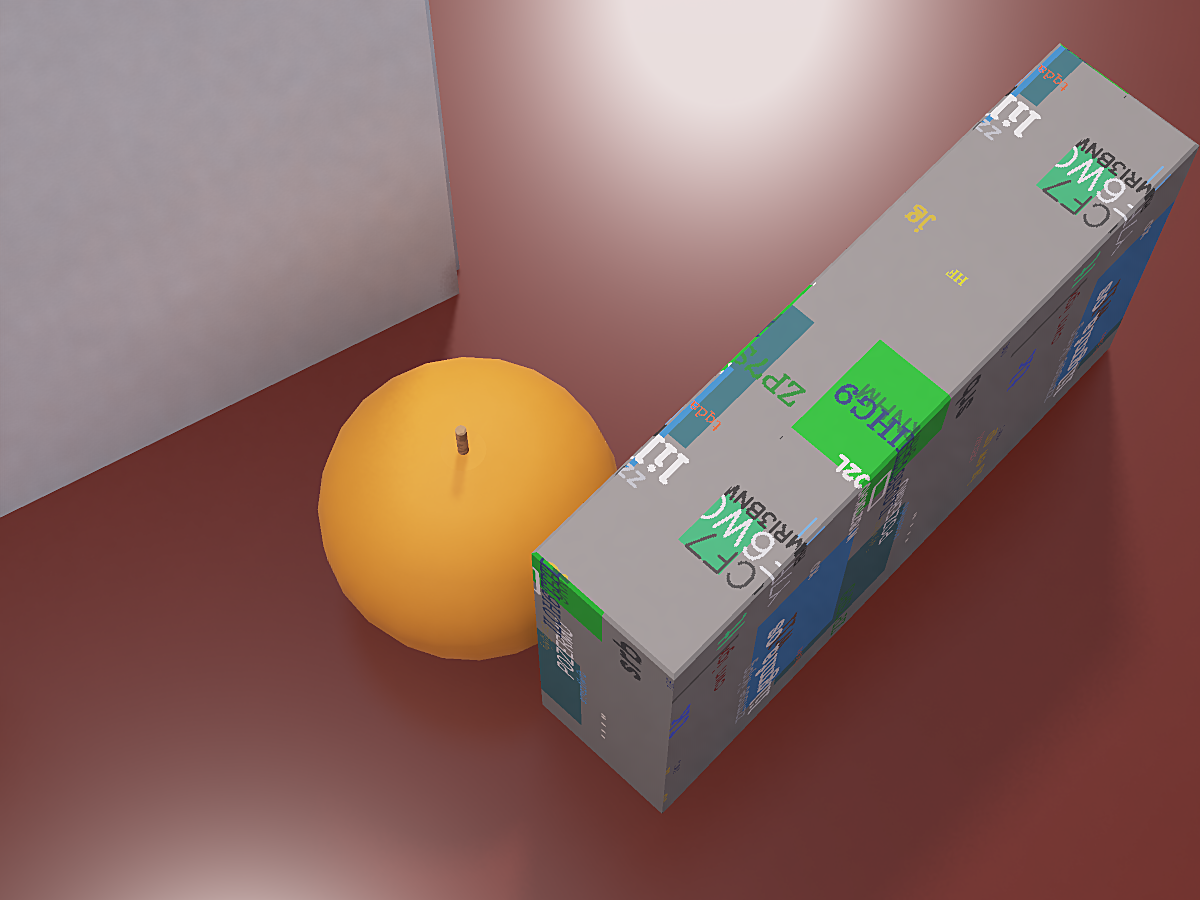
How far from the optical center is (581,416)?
0.52 m

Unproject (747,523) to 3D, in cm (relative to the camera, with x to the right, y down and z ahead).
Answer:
(3.0, 1.5, 45.7)

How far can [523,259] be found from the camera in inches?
23.43

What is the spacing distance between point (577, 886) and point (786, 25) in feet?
0.81

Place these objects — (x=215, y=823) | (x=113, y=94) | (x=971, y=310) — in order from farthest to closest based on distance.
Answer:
(x=215, y=823)
(x=971, y=310)
(x=113, y=94)

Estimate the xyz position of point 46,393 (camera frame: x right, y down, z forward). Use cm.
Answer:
(-12.9, -1.3, 52.7)

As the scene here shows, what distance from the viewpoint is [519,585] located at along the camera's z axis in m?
0.50

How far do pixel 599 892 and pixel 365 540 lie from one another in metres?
0.10

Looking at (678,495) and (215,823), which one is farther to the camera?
(215,823)

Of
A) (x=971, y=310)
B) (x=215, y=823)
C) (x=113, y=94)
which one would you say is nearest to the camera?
(x=113, y=94)

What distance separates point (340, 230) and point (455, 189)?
0.248ft

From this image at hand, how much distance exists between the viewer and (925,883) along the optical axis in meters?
0.53

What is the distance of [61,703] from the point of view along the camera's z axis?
54.4 cm

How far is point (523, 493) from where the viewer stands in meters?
0.50

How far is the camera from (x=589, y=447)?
1.685ft

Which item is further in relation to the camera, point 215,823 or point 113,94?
point 215,823

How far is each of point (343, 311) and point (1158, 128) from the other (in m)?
0.20

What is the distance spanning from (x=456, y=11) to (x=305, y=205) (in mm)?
132

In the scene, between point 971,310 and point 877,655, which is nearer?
point 971,310

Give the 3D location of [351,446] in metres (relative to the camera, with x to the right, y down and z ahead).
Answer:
(-0.056, -0.001, 0.511)

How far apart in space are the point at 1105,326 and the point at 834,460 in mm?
125

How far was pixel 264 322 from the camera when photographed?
55.1 cm

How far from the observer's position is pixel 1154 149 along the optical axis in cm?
49.4
